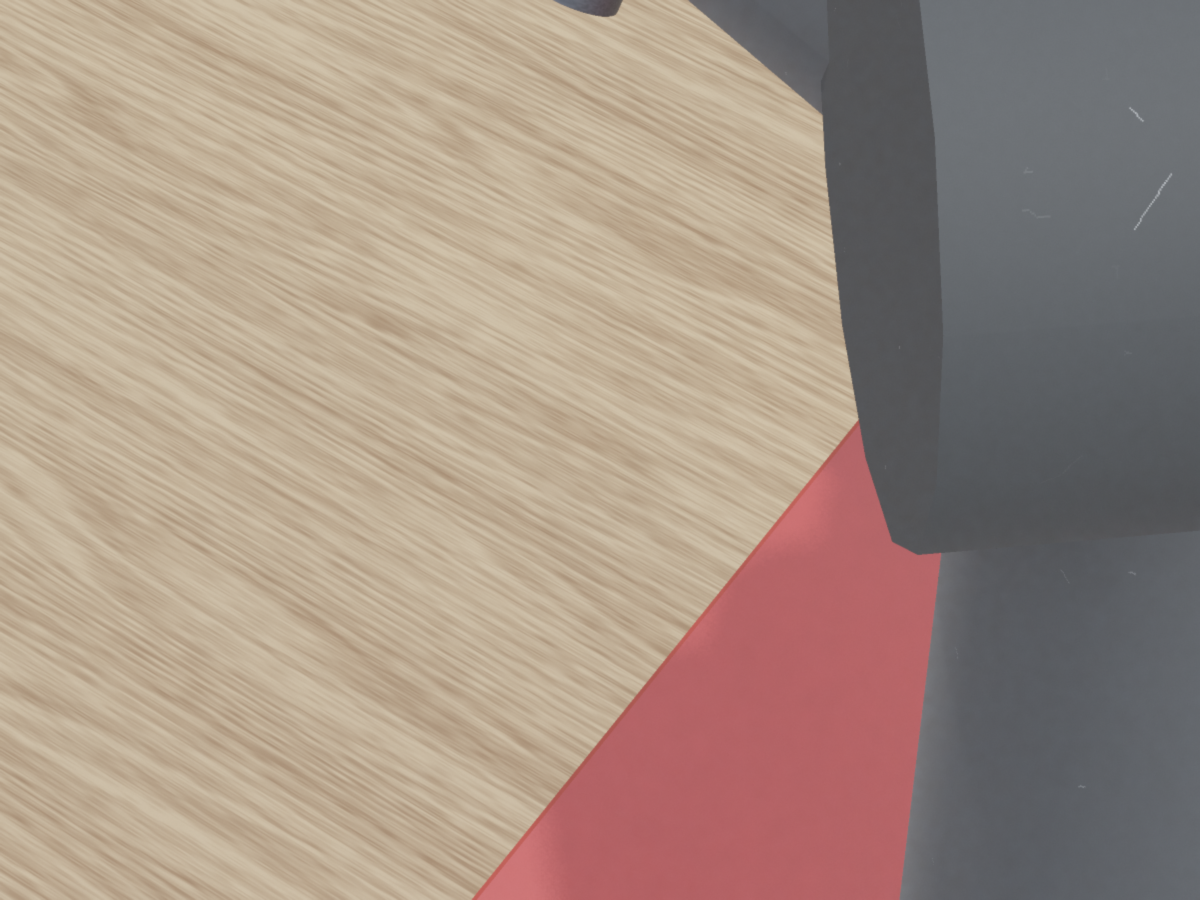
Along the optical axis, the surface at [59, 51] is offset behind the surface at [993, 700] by 153.2 centimeters.
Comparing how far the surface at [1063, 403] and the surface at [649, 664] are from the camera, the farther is the surface at [649, 664].
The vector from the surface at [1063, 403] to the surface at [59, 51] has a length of 169.9 centimeters.
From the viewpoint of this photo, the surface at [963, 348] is 42.4 centimeters away.
